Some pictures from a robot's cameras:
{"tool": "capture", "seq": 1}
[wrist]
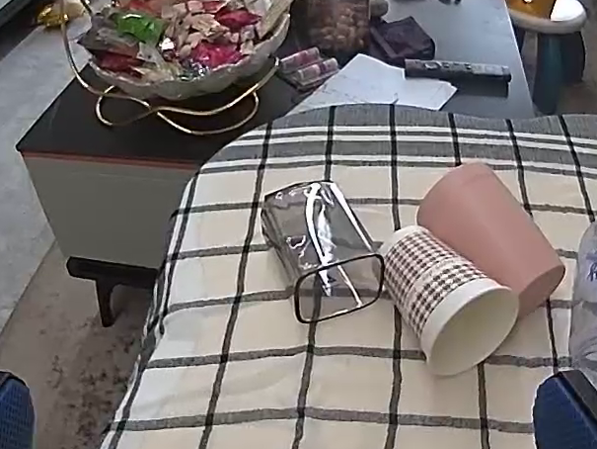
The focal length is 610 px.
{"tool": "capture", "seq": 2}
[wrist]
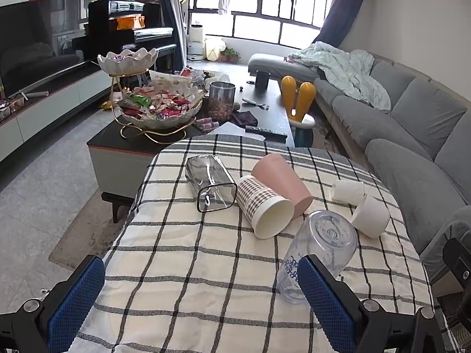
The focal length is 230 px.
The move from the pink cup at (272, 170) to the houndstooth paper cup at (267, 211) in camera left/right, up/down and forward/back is 28 millimetres left, 63 millimetres down and 69 millimetres back.
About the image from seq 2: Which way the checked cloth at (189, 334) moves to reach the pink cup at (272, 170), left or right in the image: right.
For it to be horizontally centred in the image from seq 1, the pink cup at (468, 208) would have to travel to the left.
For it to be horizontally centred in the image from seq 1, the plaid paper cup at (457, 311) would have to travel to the left.
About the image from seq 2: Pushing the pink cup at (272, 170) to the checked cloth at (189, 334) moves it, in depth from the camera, closer
